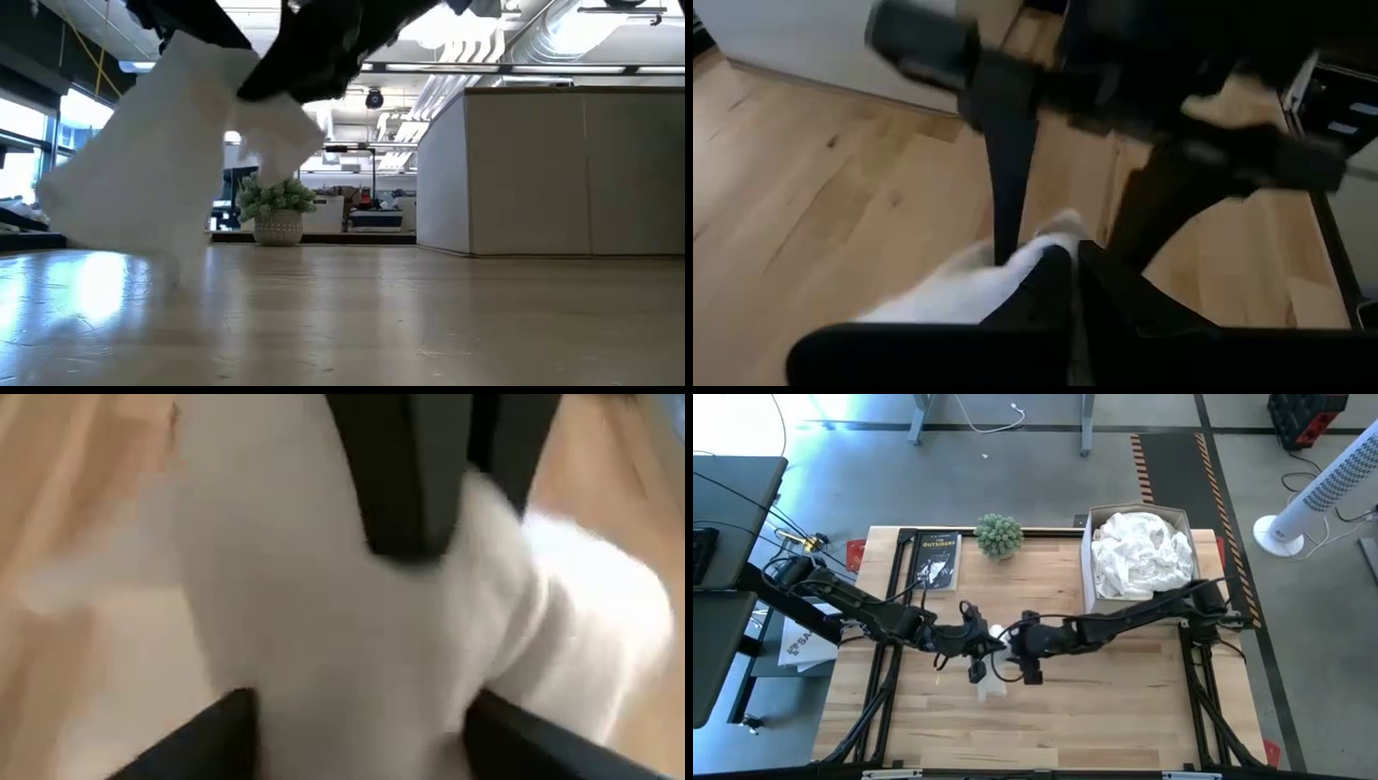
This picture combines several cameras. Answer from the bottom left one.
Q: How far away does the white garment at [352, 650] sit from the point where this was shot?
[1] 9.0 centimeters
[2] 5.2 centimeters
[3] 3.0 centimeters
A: 1
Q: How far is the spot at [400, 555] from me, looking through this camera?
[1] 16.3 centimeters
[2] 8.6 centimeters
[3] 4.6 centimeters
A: 2
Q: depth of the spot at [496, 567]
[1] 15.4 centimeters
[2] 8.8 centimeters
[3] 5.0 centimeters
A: 2
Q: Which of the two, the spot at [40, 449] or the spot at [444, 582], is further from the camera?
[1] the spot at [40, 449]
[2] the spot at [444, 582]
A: 1
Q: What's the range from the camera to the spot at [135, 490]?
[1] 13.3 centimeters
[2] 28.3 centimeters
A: 2
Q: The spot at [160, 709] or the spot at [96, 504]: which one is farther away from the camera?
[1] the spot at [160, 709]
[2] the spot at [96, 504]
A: 2
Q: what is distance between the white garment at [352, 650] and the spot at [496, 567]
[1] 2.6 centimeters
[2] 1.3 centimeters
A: 1
